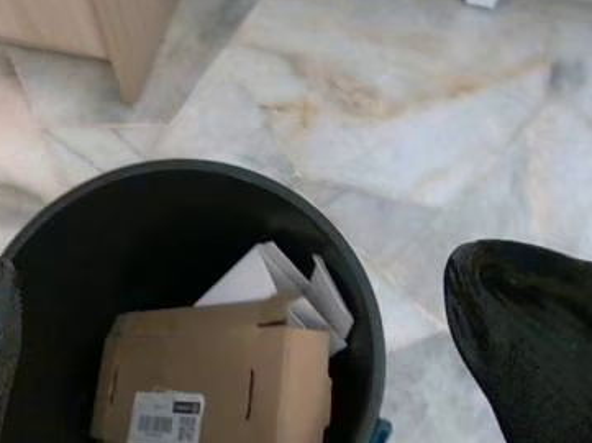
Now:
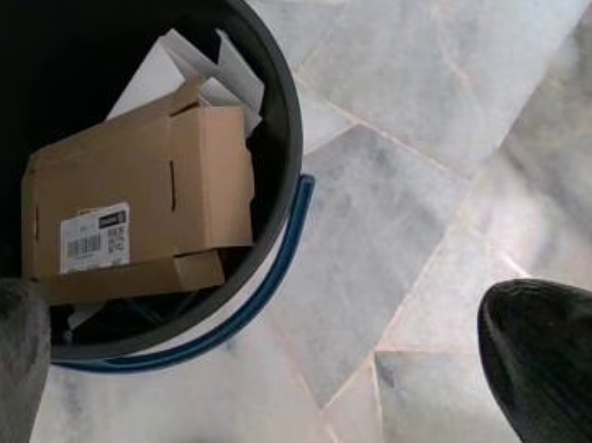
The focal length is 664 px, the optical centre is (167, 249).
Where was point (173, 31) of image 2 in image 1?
[271, 243]
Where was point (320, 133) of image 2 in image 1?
[403, 334]
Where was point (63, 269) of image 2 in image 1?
[130, 441]
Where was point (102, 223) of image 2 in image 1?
[176, 408]
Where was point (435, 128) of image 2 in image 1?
hidden
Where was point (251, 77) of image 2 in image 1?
[341, 309]
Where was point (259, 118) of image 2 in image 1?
[345, 344]
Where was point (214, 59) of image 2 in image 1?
[307, 277]
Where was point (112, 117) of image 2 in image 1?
[201, 304]
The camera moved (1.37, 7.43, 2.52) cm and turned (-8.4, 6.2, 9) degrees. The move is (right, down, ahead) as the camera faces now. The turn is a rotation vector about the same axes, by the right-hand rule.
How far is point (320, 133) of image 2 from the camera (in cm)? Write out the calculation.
Same point in image 1: (403, 334)
Lens distortion: small
Corrected for the turn = (403, 334) rotated by (8.4, -6.2, -9) degrees = (327, 204)
Parallax in y = 204 - 133 = 71 px
Pixels from centre = 204 - 249 = -45 px
Depth = (focal length * move down - pixels from centre * move ahead) / parallax = (664 * 7.43 - (-45) * 2.52) / 71 = (4933.52 - (-113.4)) / 71 = 5046.92 / 71 = 71.1 cm
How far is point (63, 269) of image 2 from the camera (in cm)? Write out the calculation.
Same point in image 1: (130, 441)
Lens distortion: small
Corrected for the turn = (130, 441) rotated by (8.4, -6.2, -9) degrees = (82, 350)
Parallax in y = 350 - 269 = 81 px
Pixels from centre = 350 - 249 = 101 px
Depth = (focal length * move down - pixels from centre * move ahead) / parallax = (664 * 7.43 - 101 * 2.52) / 81 = (4933.52 - 254.52) / 81 = 4679 / 81 = 57.8 cm
